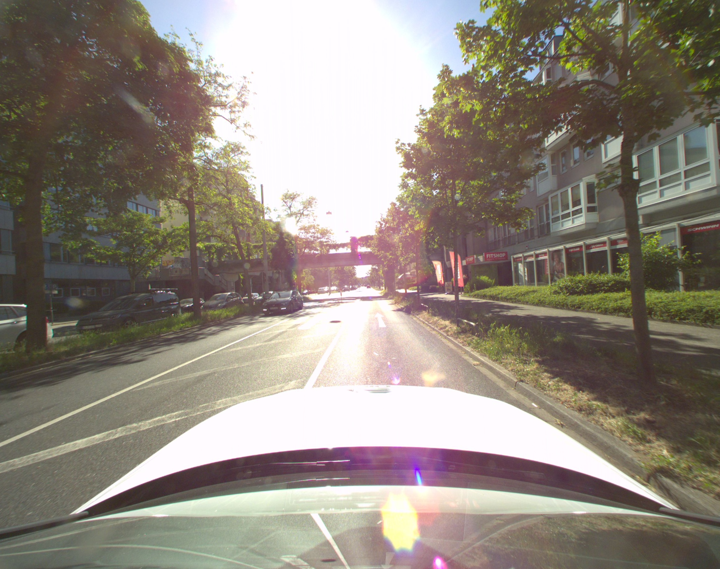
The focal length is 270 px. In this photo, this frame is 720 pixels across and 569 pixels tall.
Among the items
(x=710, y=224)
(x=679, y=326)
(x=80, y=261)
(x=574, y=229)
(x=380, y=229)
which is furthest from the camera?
(x=80, y=261)

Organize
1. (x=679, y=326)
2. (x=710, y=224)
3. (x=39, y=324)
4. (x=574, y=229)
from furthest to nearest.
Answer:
(x=574, y=229), (x=710, y=224), (x=39, y=324), (x=679, y=326)

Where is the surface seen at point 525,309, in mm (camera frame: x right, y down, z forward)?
(6206, 1015, 10420)

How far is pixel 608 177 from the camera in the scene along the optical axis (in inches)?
122

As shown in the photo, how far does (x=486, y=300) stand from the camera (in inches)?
601

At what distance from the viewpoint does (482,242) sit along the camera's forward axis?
93.0ft

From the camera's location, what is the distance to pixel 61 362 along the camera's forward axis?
6977 millimetres

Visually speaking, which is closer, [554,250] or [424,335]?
[424,335]

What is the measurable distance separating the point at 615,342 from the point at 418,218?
5844 millimetres

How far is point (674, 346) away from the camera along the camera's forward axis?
180 inches

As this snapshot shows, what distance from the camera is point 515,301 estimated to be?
12931 millimetres

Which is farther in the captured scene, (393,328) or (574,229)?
(574,229)

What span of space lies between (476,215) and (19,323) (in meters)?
14.6

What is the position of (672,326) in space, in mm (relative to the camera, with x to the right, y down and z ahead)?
(6713, 946, 5877)

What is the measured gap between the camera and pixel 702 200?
1015 centimetres

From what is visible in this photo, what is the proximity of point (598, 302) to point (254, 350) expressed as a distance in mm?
10281

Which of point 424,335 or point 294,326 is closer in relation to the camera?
point 424,335

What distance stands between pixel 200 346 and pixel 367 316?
22.6 feet

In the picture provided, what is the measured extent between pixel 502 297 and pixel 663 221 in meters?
7.04

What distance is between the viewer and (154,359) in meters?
6.53

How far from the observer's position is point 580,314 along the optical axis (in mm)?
8305

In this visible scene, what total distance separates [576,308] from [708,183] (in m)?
6.57

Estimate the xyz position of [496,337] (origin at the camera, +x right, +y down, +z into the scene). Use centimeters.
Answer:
(274, 112, 562)
